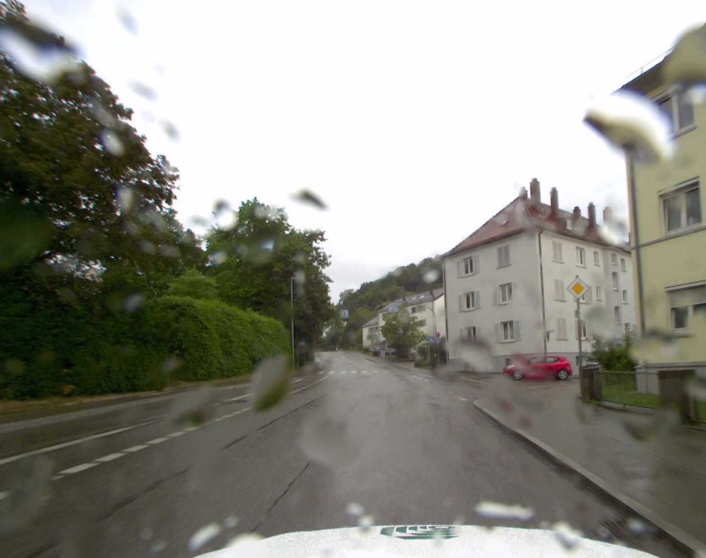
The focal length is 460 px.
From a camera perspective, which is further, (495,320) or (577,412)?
(495,320)

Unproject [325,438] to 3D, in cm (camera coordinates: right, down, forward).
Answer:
(-48, 286, 819)

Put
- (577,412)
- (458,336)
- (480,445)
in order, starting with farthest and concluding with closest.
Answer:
(458,336), (577,412), (480,445)

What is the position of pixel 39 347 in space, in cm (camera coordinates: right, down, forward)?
(-874, 202, 1419)

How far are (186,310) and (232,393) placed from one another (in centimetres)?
544

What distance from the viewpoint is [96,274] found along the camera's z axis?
18.6m

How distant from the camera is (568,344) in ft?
102

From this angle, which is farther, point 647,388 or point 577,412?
point 577,412

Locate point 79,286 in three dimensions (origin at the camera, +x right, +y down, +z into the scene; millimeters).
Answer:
(-8182, 340, 15384)

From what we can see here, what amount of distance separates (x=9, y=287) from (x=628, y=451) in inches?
618

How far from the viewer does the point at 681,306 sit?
475 inches

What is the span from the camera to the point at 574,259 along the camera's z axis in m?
33.2

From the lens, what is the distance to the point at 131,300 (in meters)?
18.7

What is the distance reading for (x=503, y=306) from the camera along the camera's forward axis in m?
32.8

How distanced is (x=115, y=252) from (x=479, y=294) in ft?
84.0

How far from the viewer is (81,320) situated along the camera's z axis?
51.1 feet

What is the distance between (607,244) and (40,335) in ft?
118

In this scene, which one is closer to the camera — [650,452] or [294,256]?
[650,452]

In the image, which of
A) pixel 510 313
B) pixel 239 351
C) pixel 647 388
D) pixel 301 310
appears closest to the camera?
pixel 647 388

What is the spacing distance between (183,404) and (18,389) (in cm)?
411

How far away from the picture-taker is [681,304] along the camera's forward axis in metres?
12.1

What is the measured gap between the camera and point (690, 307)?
11.7 m

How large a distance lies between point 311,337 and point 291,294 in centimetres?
1143
